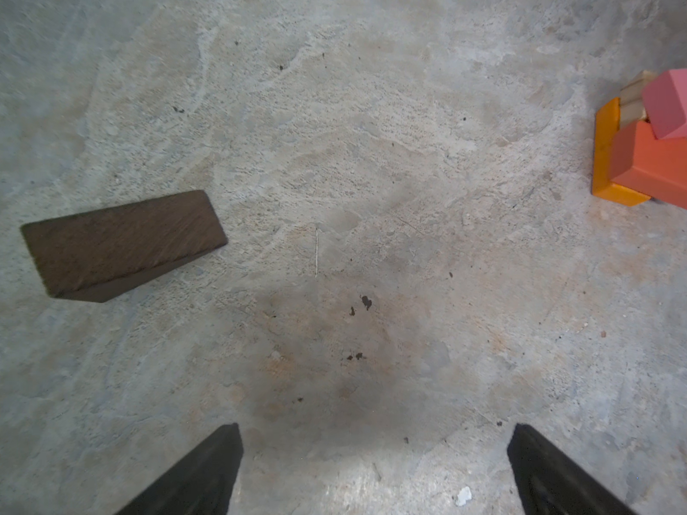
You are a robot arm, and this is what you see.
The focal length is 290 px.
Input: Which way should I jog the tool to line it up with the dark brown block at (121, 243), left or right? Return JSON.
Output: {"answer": "left"}
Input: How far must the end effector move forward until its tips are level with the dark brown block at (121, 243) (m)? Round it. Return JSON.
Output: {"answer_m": 0.06}
